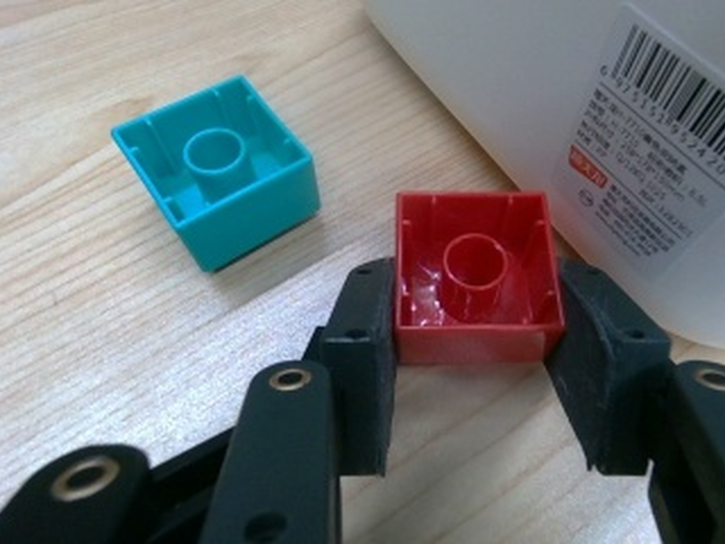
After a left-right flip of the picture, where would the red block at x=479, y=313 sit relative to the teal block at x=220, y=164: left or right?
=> left
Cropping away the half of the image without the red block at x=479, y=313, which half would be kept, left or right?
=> right
